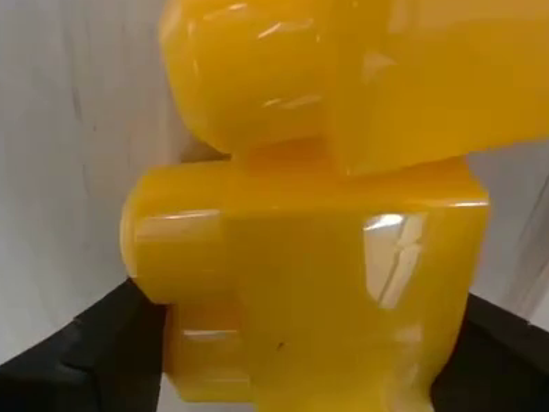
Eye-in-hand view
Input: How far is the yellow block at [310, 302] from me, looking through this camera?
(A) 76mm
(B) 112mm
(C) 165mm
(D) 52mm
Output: (A) 76mm
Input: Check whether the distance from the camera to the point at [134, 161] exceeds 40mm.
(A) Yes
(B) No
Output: (A) Yes
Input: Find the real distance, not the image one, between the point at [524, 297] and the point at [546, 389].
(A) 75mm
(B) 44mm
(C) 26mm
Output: (A) 75mm
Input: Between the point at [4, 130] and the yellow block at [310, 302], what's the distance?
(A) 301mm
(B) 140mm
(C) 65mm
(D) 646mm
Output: (C) 65mm
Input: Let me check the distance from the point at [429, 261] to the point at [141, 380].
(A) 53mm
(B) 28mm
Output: (A) 53mm
